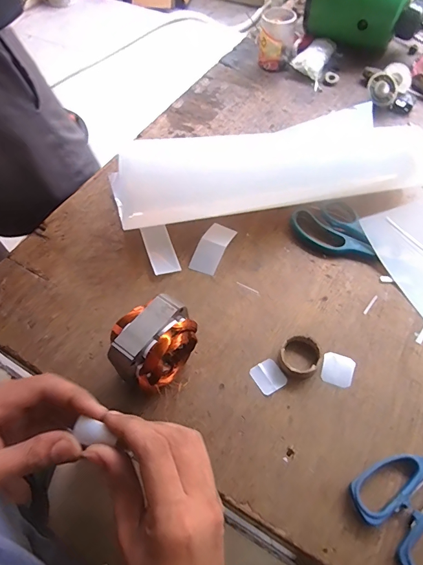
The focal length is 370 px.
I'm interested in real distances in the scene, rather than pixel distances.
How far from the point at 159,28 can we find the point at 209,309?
2.197 m

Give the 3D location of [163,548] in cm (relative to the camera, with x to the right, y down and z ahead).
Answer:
(-2.7, 15.1, 20.8)

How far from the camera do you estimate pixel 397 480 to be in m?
0.319

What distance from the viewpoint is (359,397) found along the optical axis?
0.360m

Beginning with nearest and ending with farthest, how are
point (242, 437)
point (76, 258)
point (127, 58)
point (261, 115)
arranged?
point (242, 437) → point (76, 258) → point (261, 115) → point (127, 58)

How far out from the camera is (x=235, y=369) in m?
0.382

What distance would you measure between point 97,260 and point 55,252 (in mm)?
58

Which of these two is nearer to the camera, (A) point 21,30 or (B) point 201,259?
(B) point 201,259

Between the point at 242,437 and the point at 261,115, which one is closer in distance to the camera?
the point at 242,437

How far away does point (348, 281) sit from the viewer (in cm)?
43.4

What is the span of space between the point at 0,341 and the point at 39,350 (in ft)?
0.156

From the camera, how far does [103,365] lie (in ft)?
1.274

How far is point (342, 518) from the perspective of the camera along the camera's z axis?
0.308 m

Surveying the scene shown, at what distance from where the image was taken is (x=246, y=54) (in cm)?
71.6

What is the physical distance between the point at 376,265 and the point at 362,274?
0.069 ft

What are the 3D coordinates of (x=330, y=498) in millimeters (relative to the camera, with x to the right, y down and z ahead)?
(103, 186, 316)

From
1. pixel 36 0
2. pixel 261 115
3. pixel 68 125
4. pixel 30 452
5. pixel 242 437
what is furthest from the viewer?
pixel 36 0

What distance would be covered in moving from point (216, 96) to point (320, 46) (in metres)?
0.221

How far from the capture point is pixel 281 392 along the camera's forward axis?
0.366 metres

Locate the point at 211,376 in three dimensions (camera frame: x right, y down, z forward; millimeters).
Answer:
(0, 97, 378)

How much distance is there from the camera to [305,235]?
0.467 meters

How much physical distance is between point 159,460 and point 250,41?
2.517ft

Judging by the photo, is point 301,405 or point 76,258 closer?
point 301,405
